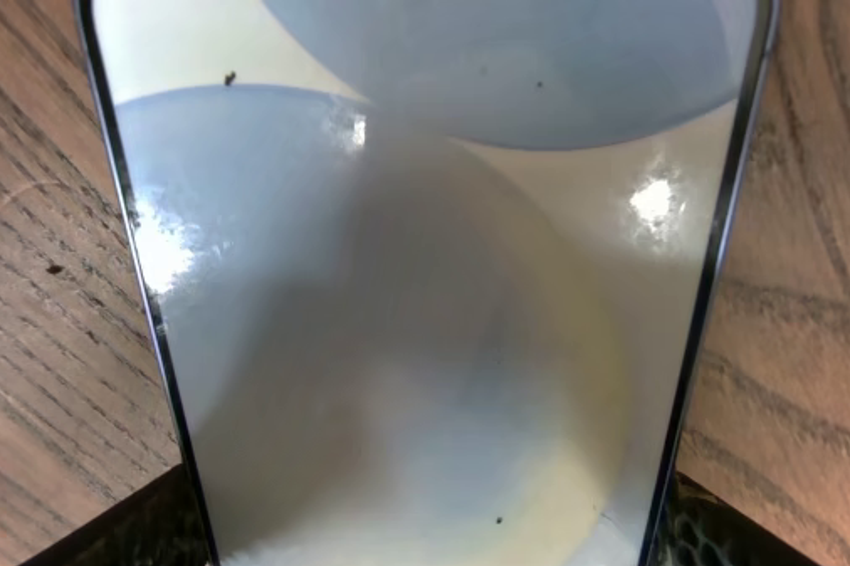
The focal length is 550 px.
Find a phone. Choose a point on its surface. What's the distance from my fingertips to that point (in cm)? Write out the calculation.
Where the fingertips would meet: pixel (432, 496), depth ≈ 9.5 cm
Phone: pixel (427, 177), depth ≈ 6.3 cm
Ahead = object depth − fingertip depth = 6.3 − 9.5 = -3.2 cm
Right of the fingertips ≈ 0.0 cm
Down from the fingertips ≈ -4.8 cm
Distance = √(ahead² + right² + down²) = √((-3.2)² + 0.0² + (-4.8)²) = 5.8 cm
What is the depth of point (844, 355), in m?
0.085
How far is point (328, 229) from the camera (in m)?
0.066
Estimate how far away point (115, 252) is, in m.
0.079
